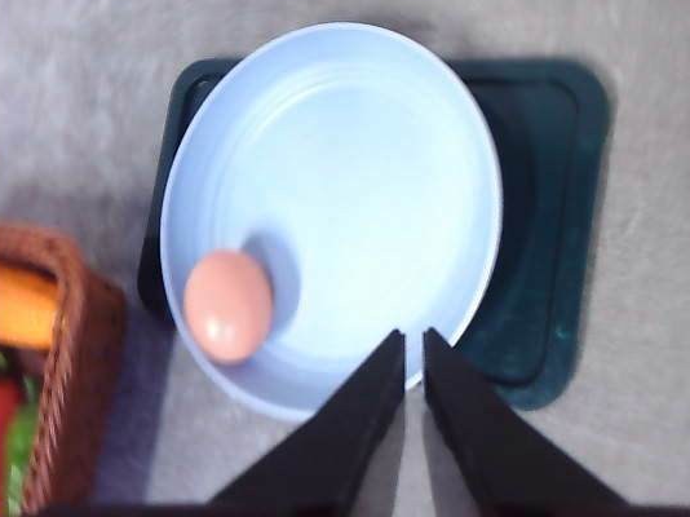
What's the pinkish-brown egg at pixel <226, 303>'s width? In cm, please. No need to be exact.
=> ~4 centimeters
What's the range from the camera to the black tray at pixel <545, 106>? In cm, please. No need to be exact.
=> ~28 centimeters
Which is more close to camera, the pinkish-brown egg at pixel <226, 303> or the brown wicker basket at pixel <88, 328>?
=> The pinkish-brown egg
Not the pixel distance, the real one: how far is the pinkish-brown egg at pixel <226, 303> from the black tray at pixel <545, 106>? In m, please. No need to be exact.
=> ~0.18 meters
